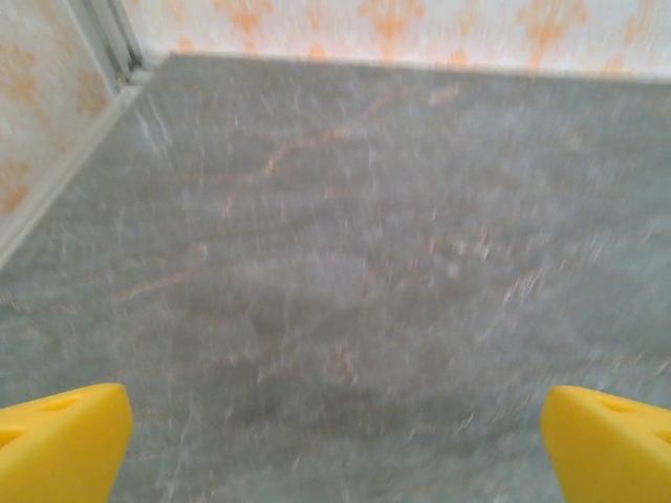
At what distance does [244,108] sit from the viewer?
0.357m

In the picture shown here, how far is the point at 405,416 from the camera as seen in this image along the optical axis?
0.196 meters

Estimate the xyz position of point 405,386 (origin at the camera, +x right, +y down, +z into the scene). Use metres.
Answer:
(0.037, 0.067, 0.205)

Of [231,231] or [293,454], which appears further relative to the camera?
[231,231]

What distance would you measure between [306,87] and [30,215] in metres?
0.242

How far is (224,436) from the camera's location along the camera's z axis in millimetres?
194

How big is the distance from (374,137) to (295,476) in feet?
0.798

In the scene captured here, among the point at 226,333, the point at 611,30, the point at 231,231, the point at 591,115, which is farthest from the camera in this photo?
the point at 611,30

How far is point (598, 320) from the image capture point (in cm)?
22.3

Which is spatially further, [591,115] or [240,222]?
[591,115]

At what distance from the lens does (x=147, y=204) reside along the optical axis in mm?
289

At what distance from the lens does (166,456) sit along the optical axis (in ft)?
0.622

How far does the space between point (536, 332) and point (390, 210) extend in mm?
116

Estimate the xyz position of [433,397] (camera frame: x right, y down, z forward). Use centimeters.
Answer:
(5.0, 7.1, 20.1)

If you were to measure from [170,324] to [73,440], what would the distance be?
0.159m

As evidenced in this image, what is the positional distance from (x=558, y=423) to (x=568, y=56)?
1.333ft

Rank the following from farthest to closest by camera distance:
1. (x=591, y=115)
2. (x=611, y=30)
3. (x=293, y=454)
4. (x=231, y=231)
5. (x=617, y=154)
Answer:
(x=611, y=30) > (x=591, y=115) > (x=617, y=154) > (x=231, y=231) > (x=293, y=454)

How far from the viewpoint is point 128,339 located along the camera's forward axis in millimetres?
227

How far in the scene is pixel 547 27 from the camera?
14.52 inches

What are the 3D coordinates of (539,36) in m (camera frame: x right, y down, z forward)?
(0.192, -0.199, 0.375)

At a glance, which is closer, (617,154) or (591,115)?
(617,154)

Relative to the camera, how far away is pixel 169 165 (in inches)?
12.40

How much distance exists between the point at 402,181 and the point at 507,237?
8.1cm
